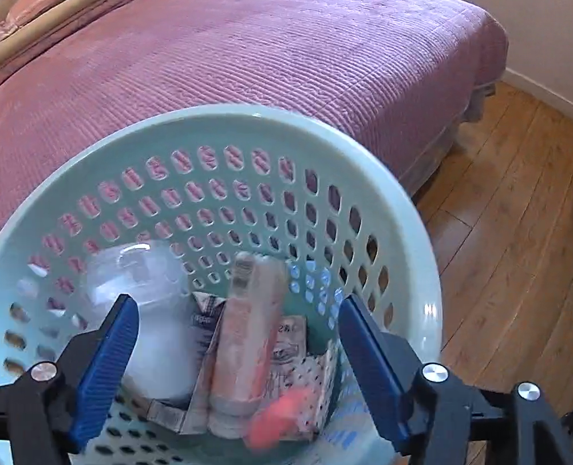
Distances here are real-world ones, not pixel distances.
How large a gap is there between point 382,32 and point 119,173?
2.028ft

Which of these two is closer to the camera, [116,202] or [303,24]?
[116,202]

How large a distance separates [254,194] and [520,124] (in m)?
1.350

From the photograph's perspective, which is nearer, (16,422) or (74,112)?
(16,422)

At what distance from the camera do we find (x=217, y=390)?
10.83 inches

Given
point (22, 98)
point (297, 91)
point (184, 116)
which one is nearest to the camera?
point (184, 116)

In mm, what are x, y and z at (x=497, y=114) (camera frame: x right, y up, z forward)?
(862, 450, 1174)

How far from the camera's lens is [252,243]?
31.7 cm

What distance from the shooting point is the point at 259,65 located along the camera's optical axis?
1.950ft

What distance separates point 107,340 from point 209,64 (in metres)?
0.662

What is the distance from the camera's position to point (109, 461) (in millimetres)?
183

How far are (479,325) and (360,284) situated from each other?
720 mm

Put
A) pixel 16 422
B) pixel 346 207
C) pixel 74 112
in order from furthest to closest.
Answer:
pixel 74 112
pixel 346 207
pixel 16 422

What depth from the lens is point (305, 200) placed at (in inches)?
9.33

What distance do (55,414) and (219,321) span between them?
245 millimetres

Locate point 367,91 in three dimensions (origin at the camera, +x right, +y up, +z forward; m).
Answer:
(0.134, 0.222, 0.522)

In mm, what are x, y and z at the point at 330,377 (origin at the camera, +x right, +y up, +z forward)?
(40, -123, 280)

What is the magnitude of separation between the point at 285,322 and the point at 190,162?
0.159 meters

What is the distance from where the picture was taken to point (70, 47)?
960mm

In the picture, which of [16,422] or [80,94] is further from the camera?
[80,94]

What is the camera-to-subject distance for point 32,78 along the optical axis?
0.867 meters

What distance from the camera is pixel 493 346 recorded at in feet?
2.354

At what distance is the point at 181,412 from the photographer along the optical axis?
0.836 feet
